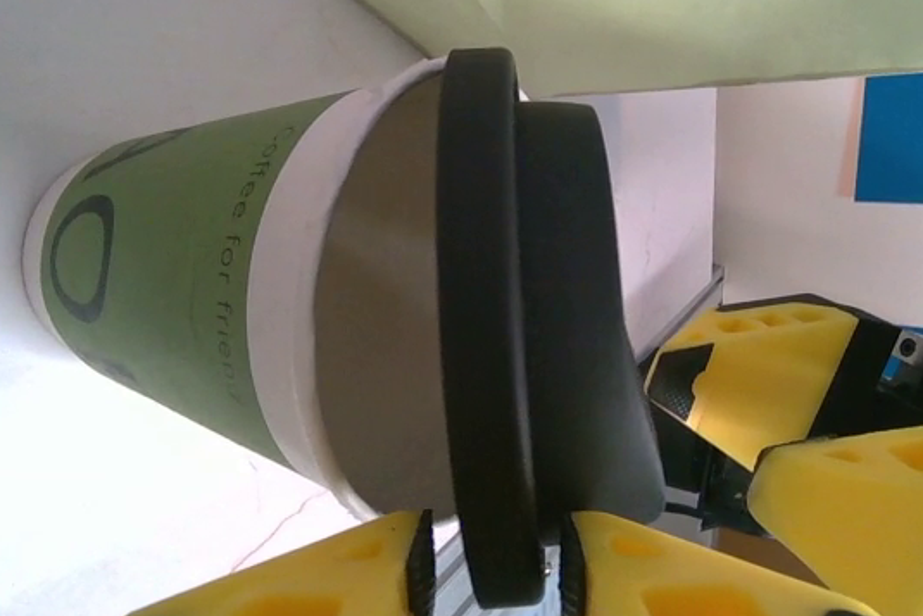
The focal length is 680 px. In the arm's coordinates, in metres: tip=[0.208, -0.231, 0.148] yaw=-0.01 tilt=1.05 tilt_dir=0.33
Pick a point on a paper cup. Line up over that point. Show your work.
Paper cup: pixel (237, 266)
Where the gripper would land: (23, 397)
Error right in the picture ~ -0.011 m (measured parallel to the ground, though from here the point appears right of the landing spot)
Error up in the picture ~ 0.039 m
Picture right, in the arm's axes = (cos(yaw), sin(yaw)) = (cos(-0.01), sin(-0.01)) = (1.000, -0.010)
Picture up, in the arm's axes = (-sin(yaw), cos(yaw)) = (0.010, 1.000)
Move = error right * picture right + error up * picture up = -0.011 * (1.000, -0.010) + 0.039 * (0.010, 1.000) = (-0.011, 0.039) m
New position = tip + move = (0.208, -0.231) + (-0.011, 0.039) = (0.197, -0.192) m
Length of the move = sqrt((-0.011)**2 + 0.039**2) = 0.041 m
Lined up to begin with (within 0.02 m)? 0.041 >= 0.02, so no
